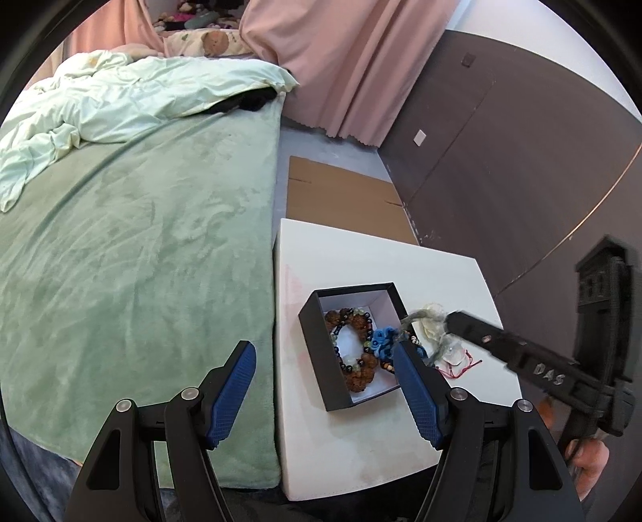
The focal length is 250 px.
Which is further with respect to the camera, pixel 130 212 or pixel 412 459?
pixel 130 212

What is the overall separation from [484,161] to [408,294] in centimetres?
87.1

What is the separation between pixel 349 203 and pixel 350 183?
7.66 inches

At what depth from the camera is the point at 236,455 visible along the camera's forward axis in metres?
0.178

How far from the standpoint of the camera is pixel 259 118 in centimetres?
55.6

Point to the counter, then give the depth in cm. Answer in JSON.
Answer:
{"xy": [381, 257], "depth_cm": 38.6}

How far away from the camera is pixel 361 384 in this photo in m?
0.240

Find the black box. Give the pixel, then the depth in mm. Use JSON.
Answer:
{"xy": [321, 361], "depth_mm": 233}

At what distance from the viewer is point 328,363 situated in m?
0.219

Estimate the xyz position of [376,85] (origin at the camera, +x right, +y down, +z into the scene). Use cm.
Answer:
(33.6, -121.8, 118.1)

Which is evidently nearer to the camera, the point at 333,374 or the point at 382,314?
the point at 333,374

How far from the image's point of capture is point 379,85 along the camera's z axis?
1.182 m

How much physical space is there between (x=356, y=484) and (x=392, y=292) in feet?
0.729

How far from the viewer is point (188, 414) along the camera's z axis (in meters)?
0.062

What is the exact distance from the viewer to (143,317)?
21.4 cm

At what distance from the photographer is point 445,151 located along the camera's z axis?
101.8 cm

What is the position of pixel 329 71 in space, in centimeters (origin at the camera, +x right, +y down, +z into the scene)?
(4.0, -124.0, 108.9)

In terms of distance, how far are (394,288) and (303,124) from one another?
63.02 inches

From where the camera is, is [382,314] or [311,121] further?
[311,121]
